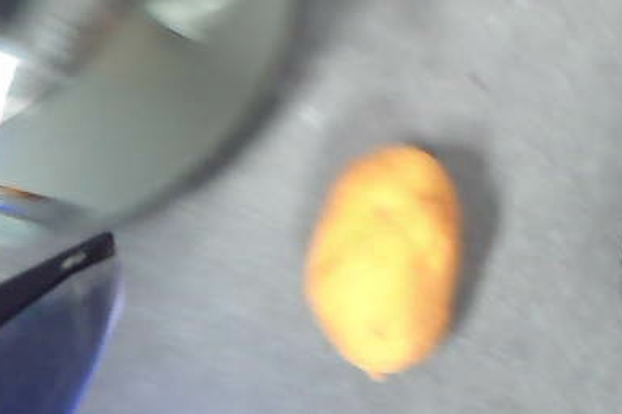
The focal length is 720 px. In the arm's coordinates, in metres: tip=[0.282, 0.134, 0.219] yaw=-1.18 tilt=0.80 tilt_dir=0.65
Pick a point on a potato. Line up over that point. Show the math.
Potato: pixel (386, 256)
Going straight down, the gripper lands at: (488, 348)
Offset right in the picture ≈ -0.034 m
Offset up in the picture ≈ 0.030 m
Picture right, in the arm's axes = (cos(yaw), sin(yaw)) = (cos(-1.18), sin(-1.18)) = (0.381, -0.925)
Picture up, in the arm's axes = (-sin(yaw), cos(yaw)) = (0.925, 0.381)
Move = offset right × picture right + offset up × picture up = -0.034 × (0.381, -0.925) + 0.030 × (0.925, 0.381) = (0.015, 0.043) m
New position = tip + move = (0.282, 0.134) + (0.015, 0.043) = (0.297, 0.177) m
Distance to move = √(0.015² + 0.043²) = 0.046 m
Already lined up (within 0.02 m)? 0.046 ≥ 0.02, so no
